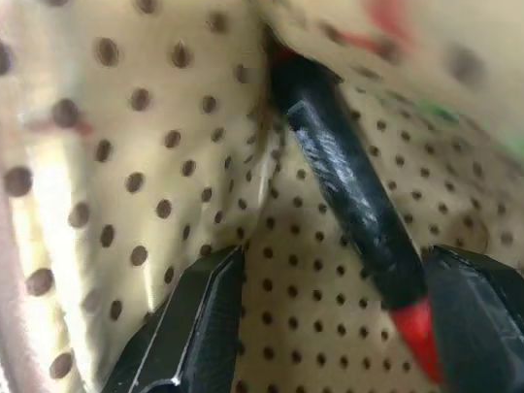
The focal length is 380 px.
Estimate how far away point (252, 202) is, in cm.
11.4
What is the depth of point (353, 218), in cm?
11.6
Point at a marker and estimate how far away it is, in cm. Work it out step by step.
Position in the image: (348, 199)
Endpoints: (340, 226), (389, 201)
Apparent size = √((389 − 340)² + (226 − 201)²) = 55 px
Real size ≈ 1.7 cm
Depth = focal length × real size ÷ apparent size = 380 × 1.7 ÷ 55 = 11.7 cm
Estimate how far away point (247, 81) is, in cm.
9.2
